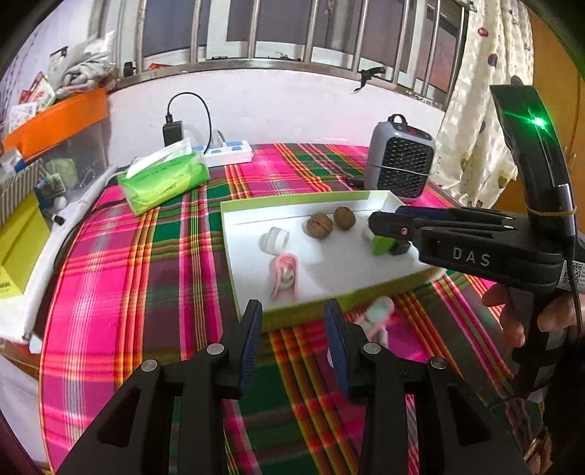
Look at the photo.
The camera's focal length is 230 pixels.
Estimate how far the surface at (x=112, y=186) lies from the surface at (x=302, y=78) in the physical scene. In cm, please. Use a full sentence. A string stretched from the surface at (x=302, y=78) to the surface at (x=112, y=186) would measure 49.8 cm.
Pick the farther one: the surface at (x=394, y=209) or the surface at (x=213, y=156). Use a full sentence. From the camera's viewpoint, the farther of the surface at (x=394, y=209) and the surface at (x=213, y=156) is the surface at (x=213, y=156).
is the surface at (x=130, y=158) further away than 30 cm from cam yep
How far off is the surface at (x=394, y=209) from the surface at (x=108, y=167), in cm? Use a full sentence. In the real scene, the surface at (x=108, y=167) and the surface at (x=394, y=209) are separated by 65.7 cm, point to point.
What's the difference between how far the surface at (x=302, y=78) is and how far the surface at (x=112, y=186) is from the camera, in cm? Use a full sentence. The depth of the surface at (x=302, y=78) exceeds that of the surface at (x=112, y=186) by 10.8 cm.
Tell me how far into the scene the surface at (x=108, y=167) sits, measured from the camera. In cm, please. Use a full sentence. The distance from the camera to the surface at (x=108, y=167) is 41.1 cm.
